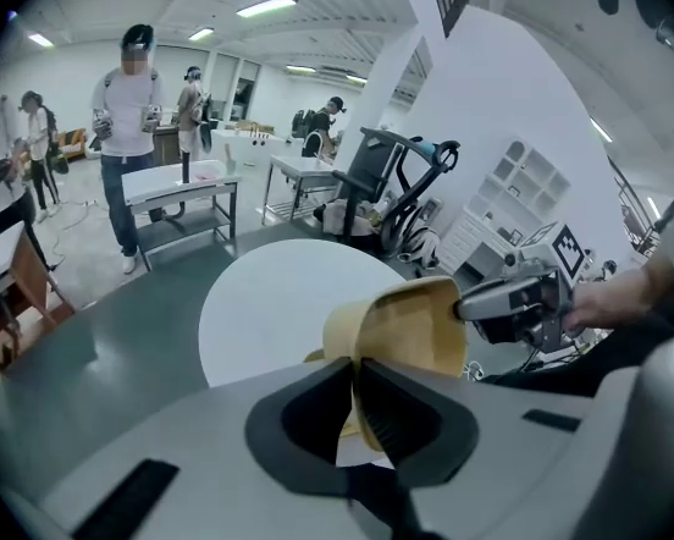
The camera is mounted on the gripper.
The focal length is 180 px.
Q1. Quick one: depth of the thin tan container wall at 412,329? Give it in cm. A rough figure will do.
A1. 17

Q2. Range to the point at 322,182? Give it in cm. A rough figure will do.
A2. 178

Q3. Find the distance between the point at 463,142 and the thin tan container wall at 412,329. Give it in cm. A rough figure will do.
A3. 274

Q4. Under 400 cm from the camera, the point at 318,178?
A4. yes

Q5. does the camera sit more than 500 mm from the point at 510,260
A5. no

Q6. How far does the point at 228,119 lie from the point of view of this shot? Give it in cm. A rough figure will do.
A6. 440

